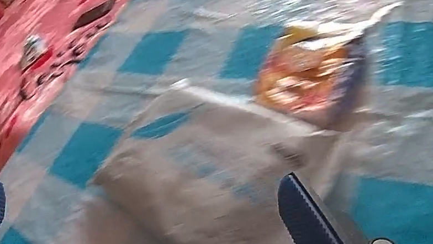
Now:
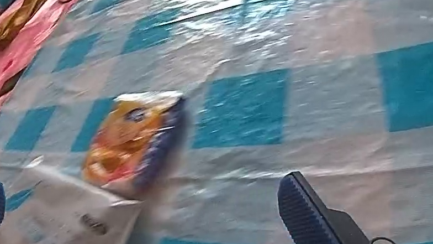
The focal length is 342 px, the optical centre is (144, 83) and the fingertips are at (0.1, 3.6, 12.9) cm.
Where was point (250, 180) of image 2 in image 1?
out of view
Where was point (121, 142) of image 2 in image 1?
[302, 69]
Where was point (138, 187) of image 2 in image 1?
[333, 118]
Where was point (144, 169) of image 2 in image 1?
[340, 98]
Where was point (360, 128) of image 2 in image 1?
out of view
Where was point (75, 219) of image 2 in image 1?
[261, 150]
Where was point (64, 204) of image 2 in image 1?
[240, 132]
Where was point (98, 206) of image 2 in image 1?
[292, 135]
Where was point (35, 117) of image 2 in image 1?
[157, 41]
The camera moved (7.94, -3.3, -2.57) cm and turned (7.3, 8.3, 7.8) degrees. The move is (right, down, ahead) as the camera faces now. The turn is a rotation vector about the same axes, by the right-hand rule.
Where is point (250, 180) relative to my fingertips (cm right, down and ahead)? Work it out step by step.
In image 1: out of view, so can't triangulate
Estimated depth: about 16.3 cm
Right of the camera: about 5.4 cm
Down from the camera: about 4.9 cm
Offset = (right, down, depth) - fingertips = (5.4, 4.9, 16.3) - (0.1, 3.6, 12.9) = (5.3, 1.3, 3.4) cm
Would the fingertips close on that exact spot? no
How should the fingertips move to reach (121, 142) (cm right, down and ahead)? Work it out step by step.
In image 1: (302, 69)
Lens distortion: too large to triangulate
Estimated depth: about 22.0 cm
Right of the camera = (x - centre x) * depth / focal length = (121 - 144) * 22.0 / 342 = -1.5 cm
Down from the camera = (y - centre y) * depth / focal length = (142 - 83) * 22.0 / 342 = 3.8 cm
Offset = (right, down, depth) - fingertips = (-1.5, 3.8, 22.0) - (0.1, 3.6, 12.9) = (-1.6, 0.2, 9.1) cm
Would the fingertips close on that exact spot? no
